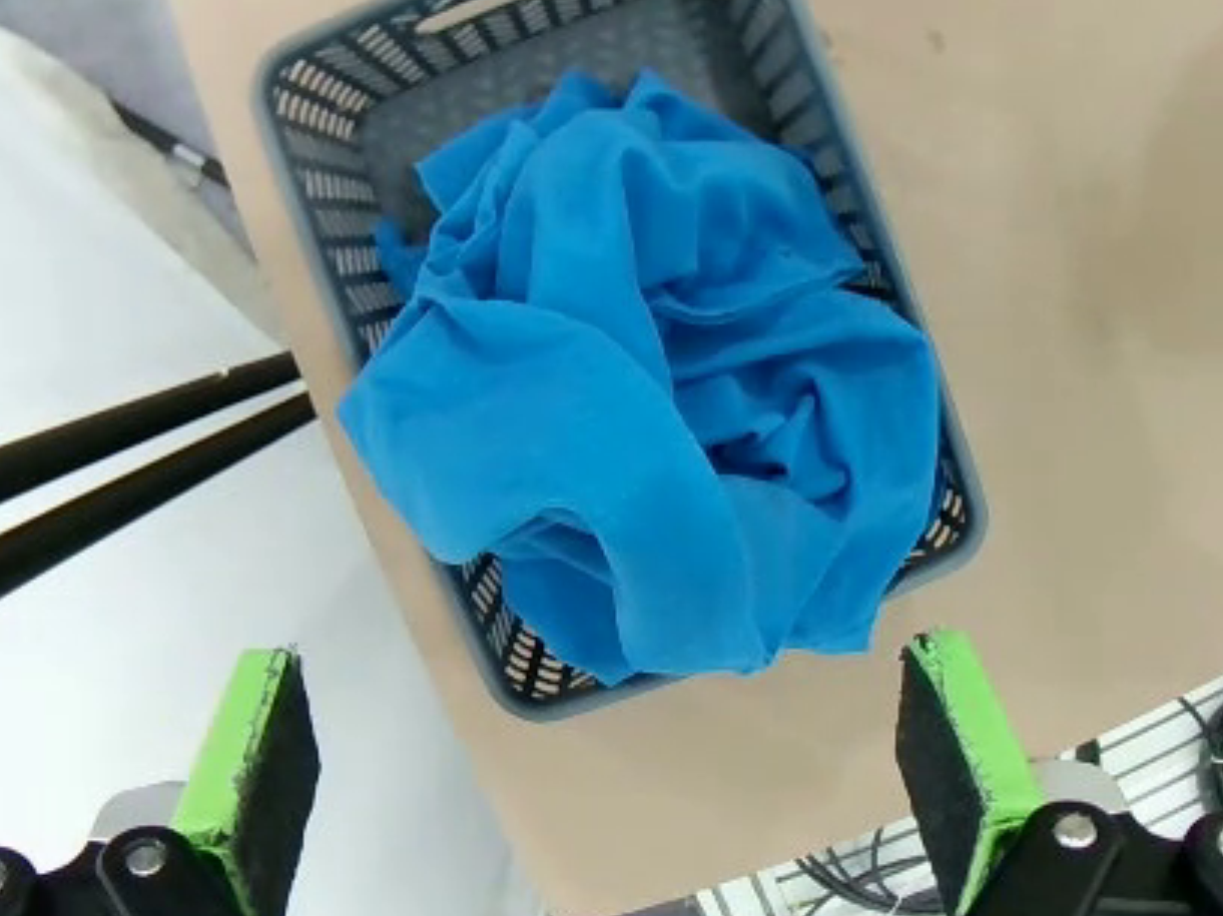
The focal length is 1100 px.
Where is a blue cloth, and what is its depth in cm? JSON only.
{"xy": [632, 391], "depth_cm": 31.1}
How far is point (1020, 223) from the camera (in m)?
0.55
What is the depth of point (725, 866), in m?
0.59
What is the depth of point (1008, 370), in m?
0.56
